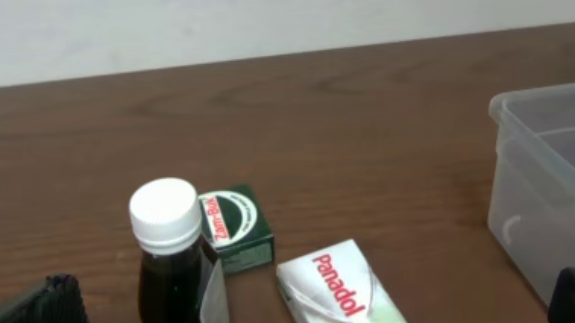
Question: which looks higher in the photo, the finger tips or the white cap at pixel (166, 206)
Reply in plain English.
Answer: In the photo, the white cap at pixel (166, 206) appears higher than the finger tips.

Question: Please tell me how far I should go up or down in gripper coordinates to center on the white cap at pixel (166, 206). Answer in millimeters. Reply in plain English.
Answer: For the arm to point straight at the white cap at pixel (166, 206), its up/down shift in the gripper frame is 51 millimeters down.

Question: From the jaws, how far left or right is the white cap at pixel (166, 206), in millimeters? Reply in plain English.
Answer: Centering the tool tip on the white cap at pixel (166, 206) calls for a sideways translation of 58 millimeters to the left.

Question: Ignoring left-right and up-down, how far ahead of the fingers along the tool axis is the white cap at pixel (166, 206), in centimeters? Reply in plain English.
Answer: The approach depth from the fingertips to the white cap at pixel (166, 206) is about 9.9 centimeters.

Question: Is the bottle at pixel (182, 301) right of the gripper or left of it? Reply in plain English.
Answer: To grasp the bottle at pixel (182, 301), the jaws have to slide left.

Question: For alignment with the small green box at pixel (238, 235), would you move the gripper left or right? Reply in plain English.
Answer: To line up with the small green box at pixel (238, 235), the gripper must shift left.

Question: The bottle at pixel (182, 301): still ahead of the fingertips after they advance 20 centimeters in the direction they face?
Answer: No.

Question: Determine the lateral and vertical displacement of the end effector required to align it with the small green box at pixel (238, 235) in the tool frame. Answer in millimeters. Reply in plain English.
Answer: Aligning the claw with the small green box at pixel (238, 235) in the gripper's frame takes 42 millimeters to the left and 130 millimeters down.

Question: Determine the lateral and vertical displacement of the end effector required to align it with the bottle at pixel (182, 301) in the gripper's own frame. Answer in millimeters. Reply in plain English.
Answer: The in-plane displacement from the gripper axis to the bottle at pixel (182, 301) amounts to 54 millimeters to the left and 96 millimeters down.

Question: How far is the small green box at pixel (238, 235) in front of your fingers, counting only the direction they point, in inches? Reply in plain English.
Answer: For the fingertips to be even with the small green box at pixel (238, 235), the arm must advance 7.0 inches.

